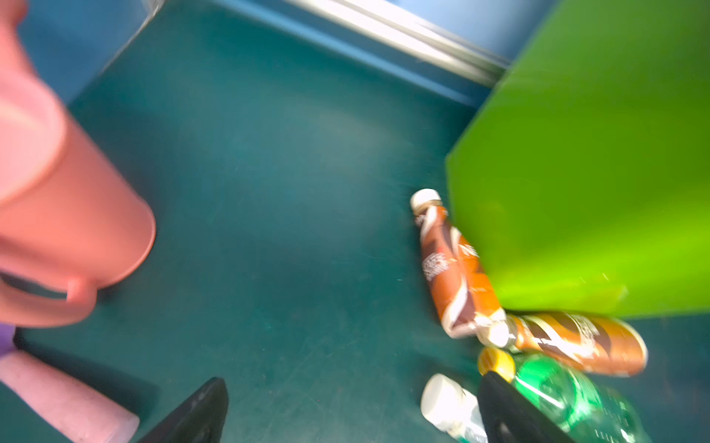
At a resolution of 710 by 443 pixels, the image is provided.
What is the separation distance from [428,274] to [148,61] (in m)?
0.412

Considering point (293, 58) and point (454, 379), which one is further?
point (293, 58)

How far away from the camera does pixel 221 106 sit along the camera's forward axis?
0.309 m

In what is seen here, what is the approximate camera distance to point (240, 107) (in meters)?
0.316

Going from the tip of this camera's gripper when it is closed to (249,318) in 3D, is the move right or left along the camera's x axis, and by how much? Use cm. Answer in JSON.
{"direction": "left", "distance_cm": 9.4}

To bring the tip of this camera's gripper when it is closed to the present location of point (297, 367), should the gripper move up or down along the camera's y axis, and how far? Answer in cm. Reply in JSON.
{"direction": "down", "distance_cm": 5.4}

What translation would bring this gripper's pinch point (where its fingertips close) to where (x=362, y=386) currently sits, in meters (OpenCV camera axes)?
(0.012, 0.074, 0.143)

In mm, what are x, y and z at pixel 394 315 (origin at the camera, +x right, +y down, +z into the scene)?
(47, 72, 270)

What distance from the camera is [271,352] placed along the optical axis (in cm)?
22.7

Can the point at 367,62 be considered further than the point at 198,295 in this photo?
Yes

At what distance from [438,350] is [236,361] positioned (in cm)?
20.2

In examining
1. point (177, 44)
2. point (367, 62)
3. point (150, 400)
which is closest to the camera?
point (150, 400)

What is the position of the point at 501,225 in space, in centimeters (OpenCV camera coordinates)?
(15.6, -1.9, 25.7)

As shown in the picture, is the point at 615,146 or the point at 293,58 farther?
the point at 293,58

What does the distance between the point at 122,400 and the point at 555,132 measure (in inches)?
15.73

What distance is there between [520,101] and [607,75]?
0.079m

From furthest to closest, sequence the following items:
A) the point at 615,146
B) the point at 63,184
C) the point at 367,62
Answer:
1. the point at 367,62
2. the point at 615,146
3. the point at 63,184

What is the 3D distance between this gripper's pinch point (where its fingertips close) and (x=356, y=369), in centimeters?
15.9

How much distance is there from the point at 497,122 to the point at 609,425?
0.296 m

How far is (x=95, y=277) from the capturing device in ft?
0.629

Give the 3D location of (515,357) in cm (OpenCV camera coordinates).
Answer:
(17.3, 11.0, 26.0)

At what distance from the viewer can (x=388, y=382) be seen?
0.244m

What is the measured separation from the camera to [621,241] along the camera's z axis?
0.162m

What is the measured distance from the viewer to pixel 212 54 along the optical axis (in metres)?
0.336

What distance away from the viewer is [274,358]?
0.742 feet

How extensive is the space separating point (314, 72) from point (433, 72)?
200mm

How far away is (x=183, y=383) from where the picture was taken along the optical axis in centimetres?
20.3
